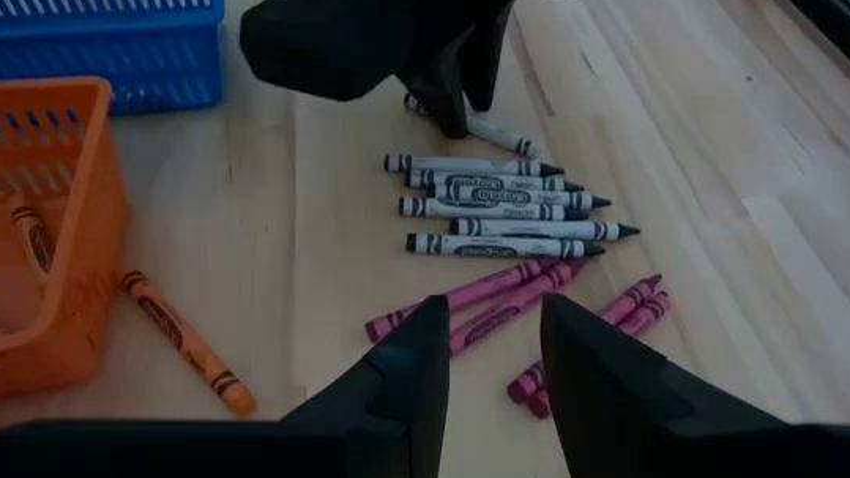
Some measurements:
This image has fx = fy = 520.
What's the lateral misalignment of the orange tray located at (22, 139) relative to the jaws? 7.2 inches left to line up with the orange tray located at (22, 139).
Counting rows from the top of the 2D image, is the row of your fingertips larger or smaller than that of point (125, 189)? The row number is larger for the fingertips.
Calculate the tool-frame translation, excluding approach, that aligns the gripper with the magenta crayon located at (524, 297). The alignment correction needed for the magenta crayon located at (524, 297) in the tool frame is 0.9 inches right and 1.9 inches down.
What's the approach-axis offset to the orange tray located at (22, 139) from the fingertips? 4.3 inches or so.
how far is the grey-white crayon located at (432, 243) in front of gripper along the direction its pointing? I'd say 4.6 inches.
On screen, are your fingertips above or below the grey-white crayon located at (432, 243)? The fingertips appear below the grey-white crayon located at (432, 243) in the photo.
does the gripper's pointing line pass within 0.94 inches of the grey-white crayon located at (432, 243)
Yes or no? No.
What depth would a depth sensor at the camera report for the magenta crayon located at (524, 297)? 8.6 inches or so.
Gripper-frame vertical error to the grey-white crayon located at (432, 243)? In gripper coordinates, the vertical correction needed to align with the grey-white crayon located at (432, 243) is 1.3 inches down.
